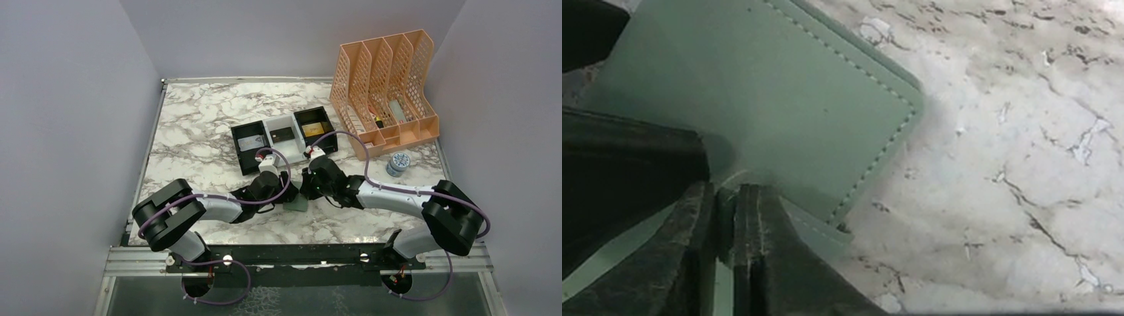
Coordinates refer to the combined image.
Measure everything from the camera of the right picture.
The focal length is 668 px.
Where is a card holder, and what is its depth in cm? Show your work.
Pixel: (766, 71)
Edges: (635, 16), (880, 167)
Size in pixels = √((880 − 635)² + (167 − 16)²) = 288 px
Actual size ≈ 7.4 cm
Distance from the camera = focal length × actual size / size in pixels = 668 × 7.4 / 288 = 17.2 cm
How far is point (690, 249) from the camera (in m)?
0.10
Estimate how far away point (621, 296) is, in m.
0.08
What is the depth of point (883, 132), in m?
0.16
